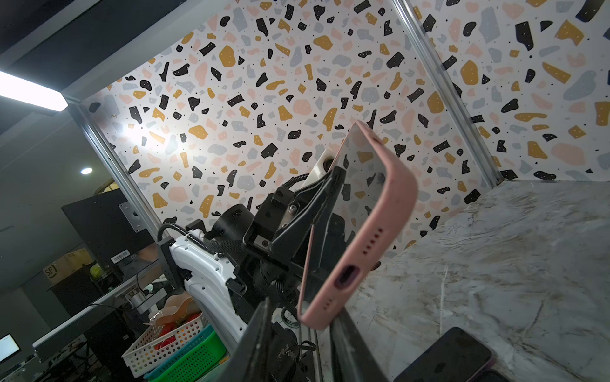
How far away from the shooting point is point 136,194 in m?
0.689

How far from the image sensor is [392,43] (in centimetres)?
71.0

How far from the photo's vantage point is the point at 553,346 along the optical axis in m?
0.286

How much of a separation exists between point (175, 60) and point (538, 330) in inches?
41.47

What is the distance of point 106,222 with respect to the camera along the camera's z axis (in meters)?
0.729

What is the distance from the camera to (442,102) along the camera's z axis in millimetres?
715

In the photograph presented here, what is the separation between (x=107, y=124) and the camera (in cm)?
70.2

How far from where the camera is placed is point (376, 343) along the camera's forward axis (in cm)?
44.1

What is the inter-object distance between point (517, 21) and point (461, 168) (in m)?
0.387

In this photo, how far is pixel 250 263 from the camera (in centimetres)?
27.3

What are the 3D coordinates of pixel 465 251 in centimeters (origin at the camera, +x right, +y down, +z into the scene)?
(39.5, 14.2, 51.3)

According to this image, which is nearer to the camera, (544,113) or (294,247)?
(294,247)

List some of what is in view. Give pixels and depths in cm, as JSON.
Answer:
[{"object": "pink case", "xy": [372, 238], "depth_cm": 6.8}]

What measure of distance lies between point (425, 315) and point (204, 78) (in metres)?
0.875

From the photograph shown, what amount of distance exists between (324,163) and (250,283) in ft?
0.586

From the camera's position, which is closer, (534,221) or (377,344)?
(377,344)

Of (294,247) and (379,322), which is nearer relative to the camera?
(294,247)

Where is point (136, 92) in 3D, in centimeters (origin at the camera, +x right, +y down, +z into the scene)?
(-54.4, -29.8, 71.3)
